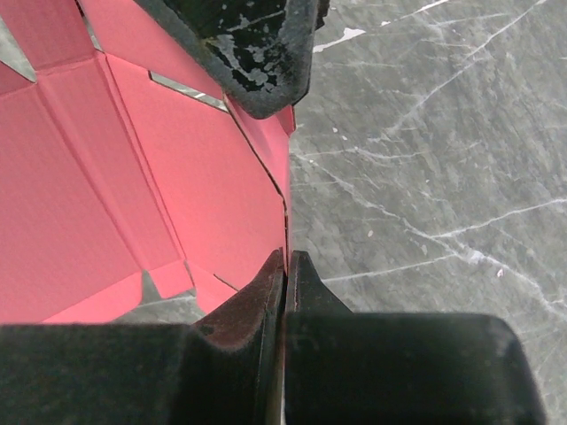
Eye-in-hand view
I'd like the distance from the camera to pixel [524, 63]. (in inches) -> Approximately 15.1in
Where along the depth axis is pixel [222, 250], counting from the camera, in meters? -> Approximately 0.174m
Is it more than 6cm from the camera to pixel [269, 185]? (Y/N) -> Y
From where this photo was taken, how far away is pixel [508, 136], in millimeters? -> Approximately 370mm
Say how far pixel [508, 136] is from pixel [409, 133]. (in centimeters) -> Approximately 11.3cm
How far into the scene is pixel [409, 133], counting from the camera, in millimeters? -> Approximately 344mm
